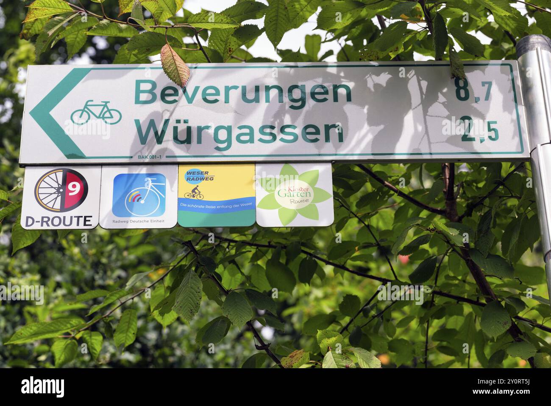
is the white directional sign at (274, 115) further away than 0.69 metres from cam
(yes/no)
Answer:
yes
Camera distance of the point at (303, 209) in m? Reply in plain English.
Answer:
Depth: 1.47 metres.
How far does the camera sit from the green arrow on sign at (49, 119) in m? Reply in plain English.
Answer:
Somewhere near 1.54 metres.
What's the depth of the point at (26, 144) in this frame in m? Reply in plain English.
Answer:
I'd estimate 1.52 metres.
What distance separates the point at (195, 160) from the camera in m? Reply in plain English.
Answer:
Somewhere near 1.51 metres.
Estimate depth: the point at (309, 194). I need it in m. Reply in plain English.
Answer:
Approximately 1.48 metres.
